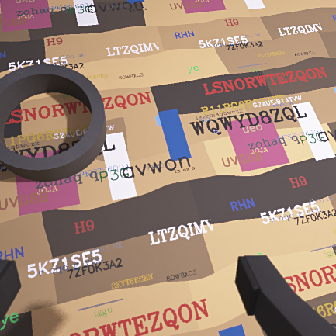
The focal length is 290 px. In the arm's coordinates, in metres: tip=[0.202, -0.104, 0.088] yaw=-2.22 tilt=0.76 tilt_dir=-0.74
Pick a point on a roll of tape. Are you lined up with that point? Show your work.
Roll of tape: at (26, 88)
Where the gripper would land if it went straight down: (127, 278)
Error right in the image ≈ -0.087 m
Error up in the image ≈ 0.156 m
Image right, in the arm's axes = (cos(yaw), sin(yaw)) = (cos(-2.22), sin(-2.22)) = (-0.605, -0.797)
Image up, in the arm's axes = (-sin(yaw), cos(yaw)) = (0.797, -0.605)
Move = error right * image right + error up * image up = -0.087 * (-0.605, -0.797) + 0.156 * (0.797, -0.605) = (0.177, -0.025) m
Goal = tip + move = (0.202, -0.104) + (0.177, -0.025) = (0.379, -0.129) m
Length of the move = sqrt(0.177^2 + (-0.025)^2) = 0.179 m
Lined up (within 0.02 m)? 0.179 >= 0.02, so no
